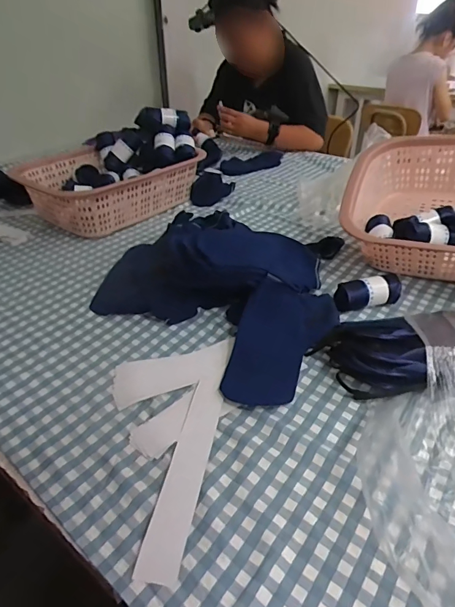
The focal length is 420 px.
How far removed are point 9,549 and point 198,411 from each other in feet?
2.600

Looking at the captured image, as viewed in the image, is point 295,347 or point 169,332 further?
point 169,332

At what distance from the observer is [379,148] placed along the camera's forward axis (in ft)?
2.404

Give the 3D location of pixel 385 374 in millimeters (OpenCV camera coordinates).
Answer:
(175, 79, 462)

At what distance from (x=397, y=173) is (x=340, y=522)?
2.140 feet

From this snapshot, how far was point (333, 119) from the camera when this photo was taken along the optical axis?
1.555m

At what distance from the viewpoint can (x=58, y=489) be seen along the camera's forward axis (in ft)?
1.257

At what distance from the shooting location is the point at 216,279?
0.575m

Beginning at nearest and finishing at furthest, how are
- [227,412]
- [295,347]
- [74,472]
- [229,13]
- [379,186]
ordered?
[74,472]
[227,412]
[295,347]
[379,186]
[229,13]

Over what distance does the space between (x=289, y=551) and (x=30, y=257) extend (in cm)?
64.8

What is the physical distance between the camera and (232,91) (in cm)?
142.1

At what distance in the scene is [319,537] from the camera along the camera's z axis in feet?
1.142

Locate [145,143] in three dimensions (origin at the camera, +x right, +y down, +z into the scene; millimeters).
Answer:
(-179, -350, 912)

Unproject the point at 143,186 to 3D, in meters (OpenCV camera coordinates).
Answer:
(-0.165, -0.229, 0.816)

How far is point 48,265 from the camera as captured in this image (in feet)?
2.379

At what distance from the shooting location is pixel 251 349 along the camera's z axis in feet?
1.698

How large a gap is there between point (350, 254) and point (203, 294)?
31.7 cm

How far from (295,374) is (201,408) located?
0.386 ft

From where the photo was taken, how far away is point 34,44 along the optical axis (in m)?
0.850

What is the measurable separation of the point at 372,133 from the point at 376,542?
2.901ft

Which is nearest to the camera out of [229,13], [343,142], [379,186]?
[379,186]

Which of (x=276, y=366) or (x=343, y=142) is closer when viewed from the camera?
(x=276, y=366)

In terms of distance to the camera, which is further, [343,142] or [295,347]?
[343,142]
